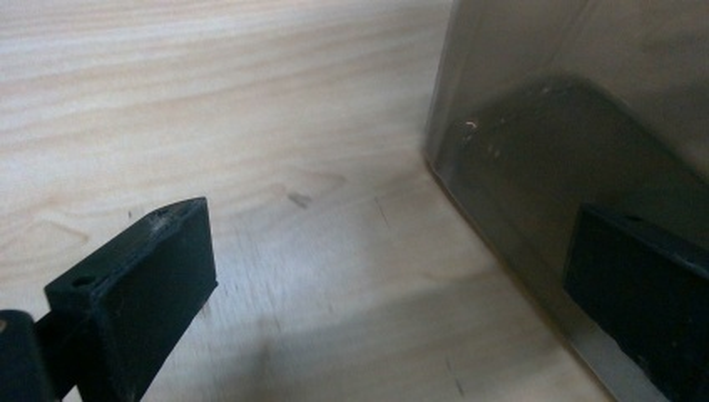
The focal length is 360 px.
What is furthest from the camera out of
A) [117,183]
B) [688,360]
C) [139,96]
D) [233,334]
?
[139,96]

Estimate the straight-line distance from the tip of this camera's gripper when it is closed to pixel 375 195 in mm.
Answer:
42

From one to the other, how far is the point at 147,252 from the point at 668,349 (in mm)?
98

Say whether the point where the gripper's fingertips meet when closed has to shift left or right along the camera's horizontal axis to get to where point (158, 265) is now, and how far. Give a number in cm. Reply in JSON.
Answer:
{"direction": "left", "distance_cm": 4.8}

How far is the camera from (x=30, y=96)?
16.2 centimetres

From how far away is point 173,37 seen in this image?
0.619 ft

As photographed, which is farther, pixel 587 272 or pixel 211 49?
pixel 211 49

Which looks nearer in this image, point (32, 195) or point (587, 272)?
point (587, 272)

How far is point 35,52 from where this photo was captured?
17.5cm

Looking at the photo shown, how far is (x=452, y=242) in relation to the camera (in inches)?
5.75

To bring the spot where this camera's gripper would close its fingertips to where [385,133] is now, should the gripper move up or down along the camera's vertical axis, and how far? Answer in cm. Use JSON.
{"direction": "up", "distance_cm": 3.8}

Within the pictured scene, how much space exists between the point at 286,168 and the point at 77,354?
0.108 m

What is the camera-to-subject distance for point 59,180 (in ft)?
0.470

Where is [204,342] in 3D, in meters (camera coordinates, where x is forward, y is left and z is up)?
(0.120, 0.049, -0.047)

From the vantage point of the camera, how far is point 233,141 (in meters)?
0.160

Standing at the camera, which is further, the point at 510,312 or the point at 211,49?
the point at 211,49

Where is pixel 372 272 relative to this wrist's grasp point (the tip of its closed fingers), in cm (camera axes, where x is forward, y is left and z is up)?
(2.4, 0.3, -2.0)

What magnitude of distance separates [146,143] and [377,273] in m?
0.113

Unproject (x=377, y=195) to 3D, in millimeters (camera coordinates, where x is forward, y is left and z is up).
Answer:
(154, -10, 2)

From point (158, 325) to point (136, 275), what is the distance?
0.50 inches

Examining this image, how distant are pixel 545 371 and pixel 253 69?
181mm

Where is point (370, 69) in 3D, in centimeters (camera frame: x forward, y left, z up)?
(19.0, -0.9, 6.9)

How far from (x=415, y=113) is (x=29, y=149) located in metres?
0.169

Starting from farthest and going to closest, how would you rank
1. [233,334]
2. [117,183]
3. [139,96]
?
[139,96] → [117,183] → [233,334]

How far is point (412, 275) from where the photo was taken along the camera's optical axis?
138mm

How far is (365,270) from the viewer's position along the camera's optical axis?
0.450ft

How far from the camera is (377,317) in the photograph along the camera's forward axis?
5.08 inches
